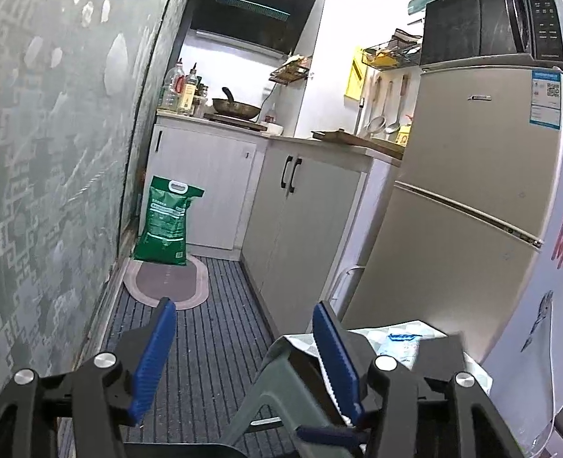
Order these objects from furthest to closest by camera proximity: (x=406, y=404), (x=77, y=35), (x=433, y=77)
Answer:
(x=433, y=77) → (x=77, y=35) → (x=406, y=404)

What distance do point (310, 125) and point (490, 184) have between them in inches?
47.43

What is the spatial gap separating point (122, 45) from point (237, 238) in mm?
1237

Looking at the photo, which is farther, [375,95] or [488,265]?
[375,95]

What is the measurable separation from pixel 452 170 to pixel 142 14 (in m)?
0.79

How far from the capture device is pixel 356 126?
153.0 cm

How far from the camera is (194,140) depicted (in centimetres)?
135.1

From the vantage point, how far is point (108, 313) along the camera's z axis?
30.94 inches

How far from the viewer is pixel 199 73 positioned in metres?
1.66

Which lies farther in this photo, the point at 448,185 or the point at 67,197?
the point at 448,185

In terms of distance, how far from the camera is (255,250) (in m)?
1.41

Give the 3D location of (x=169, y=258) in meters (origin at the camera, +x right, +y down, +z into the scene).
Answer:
(-0.546, 0.147, 1.350)

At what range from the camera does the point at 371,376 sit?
7.4cm

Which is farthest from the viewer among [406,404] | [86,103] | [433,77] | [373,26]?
[373,26]

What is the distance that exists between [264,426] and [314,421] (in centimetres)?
31.9

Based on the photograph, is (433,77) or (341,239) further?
(341,239)

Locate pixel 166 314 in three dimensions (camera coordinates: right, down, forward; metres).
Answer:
(-0.042, 0.032, 0.098)

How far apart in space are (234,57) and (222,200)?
1.02 meters

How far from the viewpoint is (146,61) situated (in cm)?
75.2

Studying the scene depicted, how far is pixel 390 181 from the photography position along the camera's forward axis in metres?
0.72

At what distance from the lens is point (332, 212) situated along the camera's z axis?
81.1cm

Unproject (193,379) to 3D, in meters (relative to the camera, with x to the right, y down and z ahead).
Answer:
(-0.247, 0.446, 0.744)

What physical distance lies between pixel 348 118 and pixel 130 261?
1.39 meters
